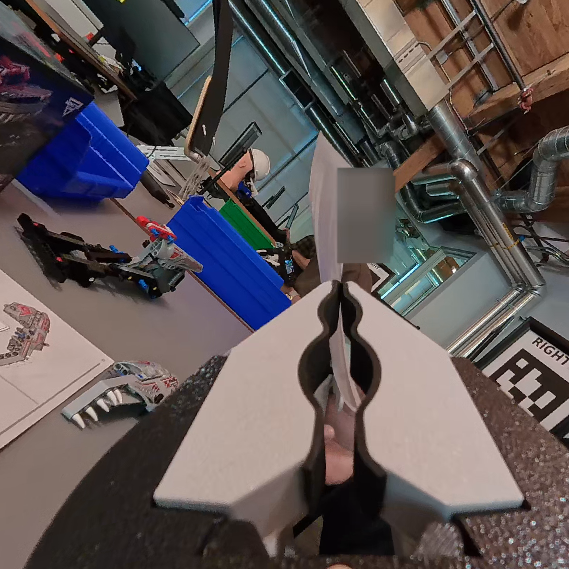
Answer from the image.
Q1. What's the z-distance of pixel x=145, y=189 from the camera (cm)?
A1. The distance from the camera to pixel x=145, y=189 is 106.3 cm.

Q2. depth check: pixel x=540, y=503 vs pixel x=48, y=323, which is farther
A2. Of pixel x=540, y=503 and pixel x=48, y=323, the one sitting further away is pixel x=48, y=323.

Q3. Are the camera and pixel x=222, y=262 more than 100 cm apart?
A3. no

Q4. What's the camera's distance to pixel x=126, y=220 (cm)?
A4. The range from the camera to pixel x=126, y=220 is 72.9 cm.

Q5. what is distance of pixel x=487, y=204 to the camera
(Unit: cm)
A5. The picture puts pixel x=487, y=204 at a depth of 348.3 cm.

